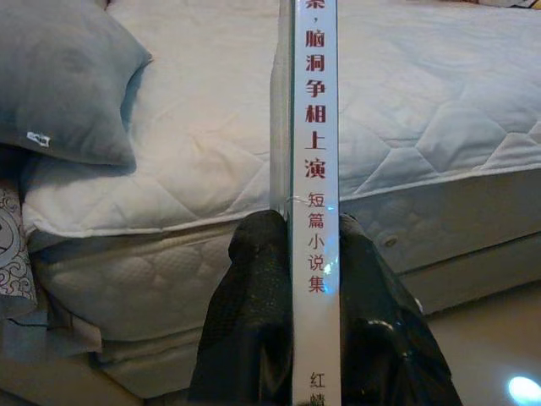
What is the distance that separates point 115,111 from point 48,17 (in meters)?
0.155

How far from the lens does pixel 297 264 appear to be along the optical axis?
65mm

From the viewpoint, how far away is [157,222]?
1.551ft

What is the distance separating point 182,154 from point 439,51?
52.9cm

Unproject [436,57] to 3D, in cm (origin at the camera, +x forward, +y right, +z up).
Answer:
(64.3, 30.5, 27.9)

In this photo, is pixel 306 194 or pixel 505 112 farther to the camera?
pixel 505 112

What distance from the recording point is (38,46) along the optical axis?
0.411 metres

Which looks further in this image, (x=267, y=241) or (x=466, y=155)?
(x=466, y=155)

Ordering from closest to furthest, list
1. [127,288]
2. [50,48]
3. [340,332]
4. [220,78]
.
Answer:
[340,332] → [50,48] → [127,288] → [220,78]

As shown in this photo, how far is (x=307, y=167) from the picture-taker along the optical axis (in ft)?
0.225

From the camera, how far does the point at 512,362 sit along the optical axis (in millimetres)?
815

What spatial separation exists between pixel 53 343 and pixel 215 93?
1.558 ft

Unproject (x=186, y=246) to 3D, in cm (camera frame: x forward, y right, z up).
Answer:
(50.4, -12.7, -5.9)

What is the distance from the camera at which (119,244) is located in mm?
476

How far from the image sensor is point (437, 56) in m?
0.646

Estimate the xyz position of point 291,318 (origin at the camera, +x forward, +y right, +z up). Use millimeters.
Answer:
(61, 3, -20)

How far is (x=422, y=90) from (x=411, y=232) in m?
0.236

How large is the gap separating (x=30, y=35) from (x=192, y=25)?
0.524m

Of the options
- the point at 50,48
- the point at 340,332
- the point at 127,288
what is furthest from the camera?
the point at 127,288

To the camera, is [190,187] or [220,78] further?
[220,78]

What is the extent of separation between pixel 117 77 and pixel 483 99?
0.568m

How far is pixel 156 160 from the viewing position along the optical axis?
492 millimetres

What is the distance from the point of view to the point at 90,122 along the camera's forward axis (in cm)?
42.7
